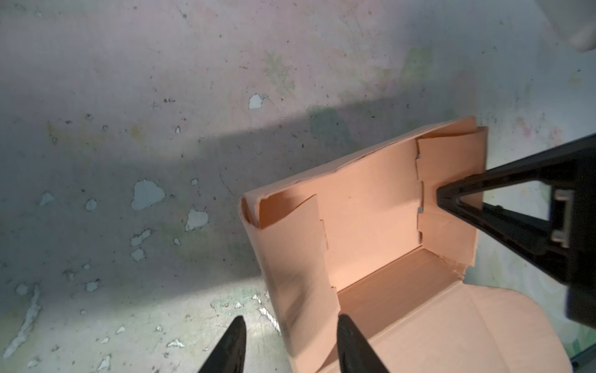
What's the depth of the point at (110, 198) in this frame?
That's 138 mm.
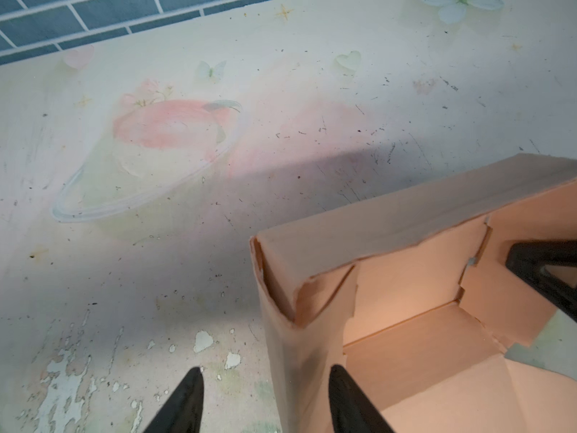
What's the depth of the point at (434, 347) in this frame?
That's 170 mm.
